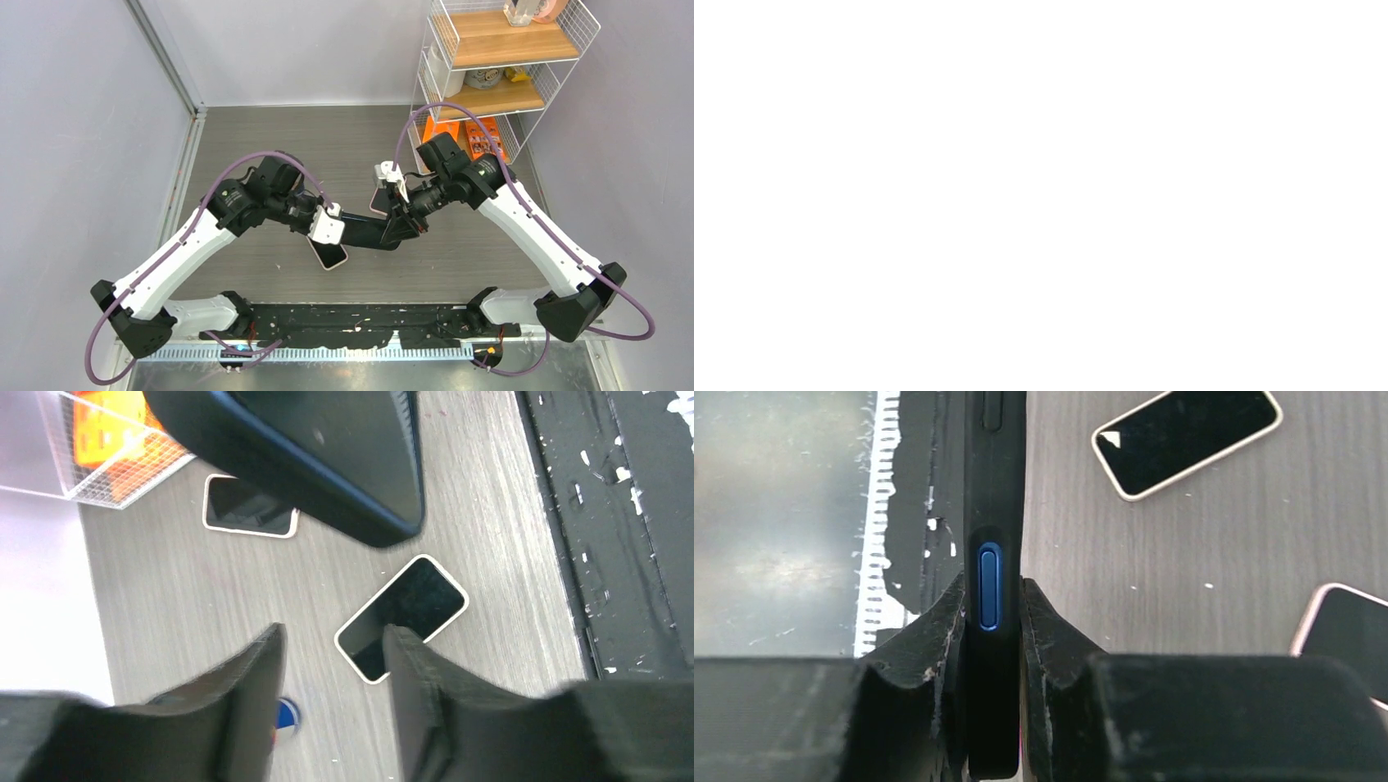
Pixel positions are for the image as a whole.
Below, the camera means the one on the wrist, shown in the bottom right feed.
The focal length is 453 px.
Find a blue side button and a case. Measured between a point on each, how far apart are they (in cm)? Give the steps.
Blue side button: at (990, 585), depth ≈ 9.6 cm
Case: at (994, 469), depth ≈ 8.9 cm
Difference in the image plane ≈ 2.4 cm
Depth difference = 9.6 - 8.9 = 0.7 cm
Distance = sqrt(difference in the image plane^2 + depth difference^2) = sqrt(2.4^2 + 0.7^2) = 2.5 cm
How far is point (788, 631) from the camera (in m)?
0.468
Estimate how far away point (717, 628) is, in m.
0.489
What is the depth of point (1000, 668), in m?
0.099
